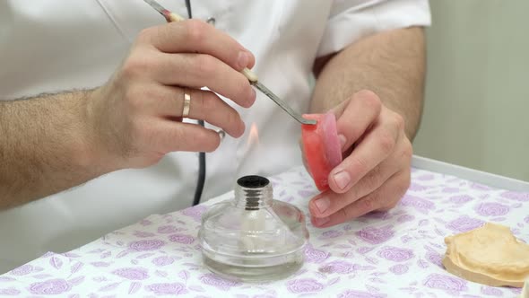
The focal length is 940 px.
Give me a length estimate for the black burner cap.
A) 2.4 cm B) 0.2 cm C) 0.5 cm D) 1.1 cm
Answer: A) 2.4 cm
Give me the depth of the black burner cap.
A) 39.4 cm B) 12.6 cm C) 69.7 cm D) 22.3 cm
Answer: C) 69.7 cm
